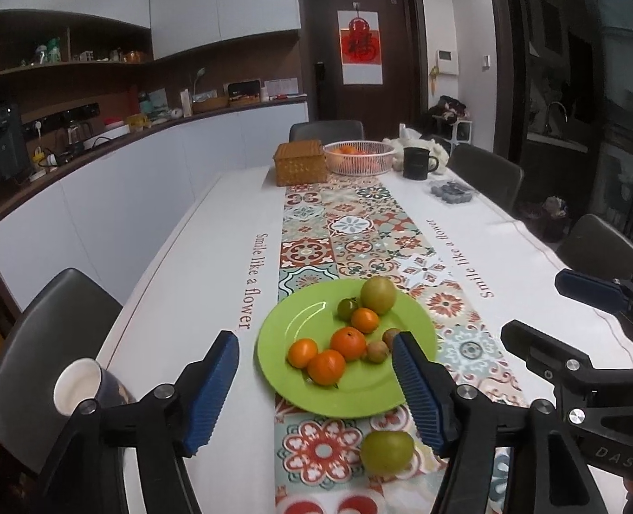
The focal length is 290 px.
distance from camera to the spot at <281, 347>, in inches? 13.2 inches.
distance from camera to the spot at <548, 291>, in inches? 14.9 inches.
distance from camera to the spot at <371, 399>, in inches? 10.4 inches.
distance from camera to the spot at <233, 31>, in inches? 52.7 inches.
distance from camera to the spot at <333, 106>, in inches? 82.4 inches.
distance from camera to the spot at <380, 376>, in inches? 11.7 inches.
